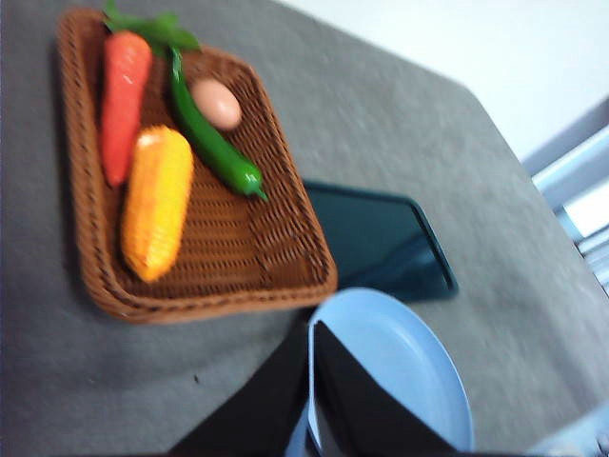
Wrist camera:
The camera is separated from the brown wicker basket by 0.39 m.
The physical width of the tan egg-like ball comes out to 0.04 m.
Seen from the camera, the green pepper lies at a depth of 0.41 m.
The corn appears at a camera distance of 0.31 m.
